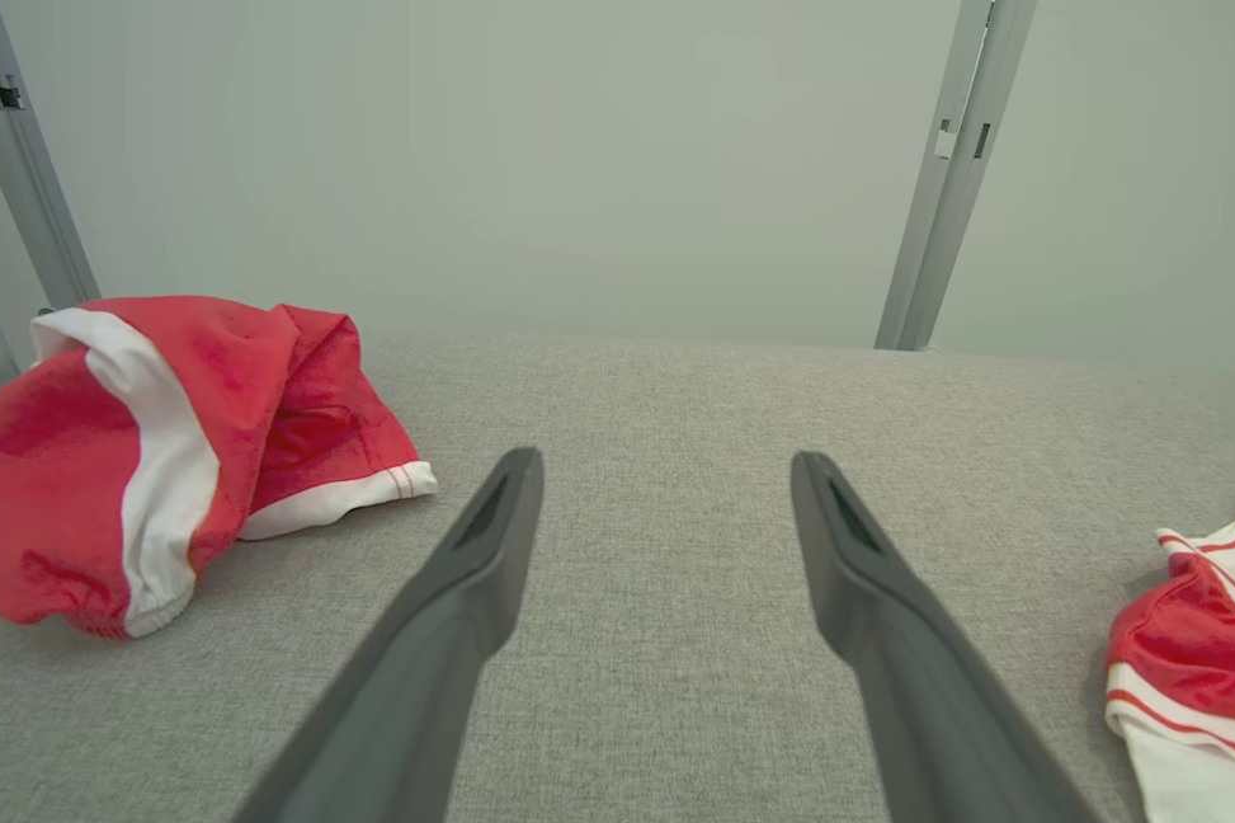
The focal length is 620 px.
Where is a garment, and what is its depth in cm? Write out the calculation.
Location: (197, 429)
Opposite edges: (84, 306), (210, 558)
Apparent size = sqrt((210 - 84)**2 + (558 - 306)**2) = 282 px
True size ~ 9.9 cm
Depth = focal length * true size / apparent size = 620 * 9.9 / 282 = 21.8 cm
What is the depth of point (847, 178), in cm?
67.6
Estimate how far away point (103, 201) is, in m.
0.69
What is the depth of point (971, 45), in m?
0.61
